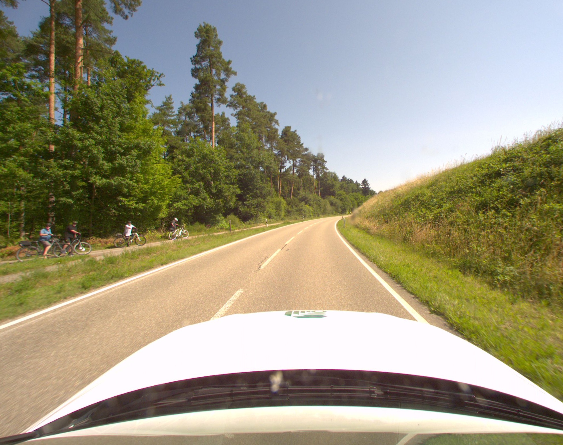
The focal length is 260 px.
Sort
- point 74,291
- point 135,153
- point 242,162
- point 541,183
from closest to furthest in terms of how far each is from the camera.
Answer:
point 74,291
point 541,183
point 135,153
point 242,162

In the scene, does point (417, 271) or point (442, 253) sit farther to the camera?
point (442, 253)

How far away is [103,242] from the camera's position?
1848cm

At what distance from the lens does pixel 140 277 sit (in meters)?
6.50

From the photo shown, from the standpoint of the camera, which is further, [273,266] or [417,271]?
[273,266]

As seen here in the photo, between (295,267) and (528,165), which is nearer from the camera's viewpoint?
(295,267)

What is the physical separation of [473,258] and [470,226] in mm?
1851

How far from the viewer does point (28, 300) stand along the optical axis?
184 inches

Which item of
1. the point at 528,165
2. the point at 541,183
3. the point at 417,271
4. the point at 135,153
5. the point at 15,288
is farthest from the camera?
the point at 135,153

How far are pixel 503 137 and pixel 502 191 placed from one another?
255 inches

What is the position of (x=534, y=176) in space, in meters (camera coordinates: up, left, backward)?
(1.45, -8.08, -7.56)

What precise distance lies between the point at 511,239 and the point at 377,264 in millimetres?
3277

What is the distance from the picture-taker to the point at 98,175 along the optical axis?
19870mm

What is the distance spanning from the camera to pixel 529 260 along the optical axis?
4902mm

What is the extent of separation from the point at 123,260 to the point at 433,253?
11.1 m

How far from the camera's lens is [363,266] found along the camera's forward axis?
7.15 meters

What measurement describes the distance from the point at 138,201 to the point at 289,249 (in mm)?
14762

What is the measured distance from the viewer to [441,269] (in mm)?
6230

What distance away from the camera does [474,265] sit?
6.18m

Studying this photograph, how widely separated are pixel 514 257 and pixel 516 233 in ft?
5.82

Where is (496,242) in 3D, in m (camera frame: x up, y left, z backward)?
(-0.54, -5.73, -6.43)

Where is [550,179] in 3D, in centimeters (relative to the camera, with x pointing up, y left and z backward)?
(130, -833, -728)

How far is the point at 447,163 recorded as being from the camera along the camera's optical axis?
17.1 m
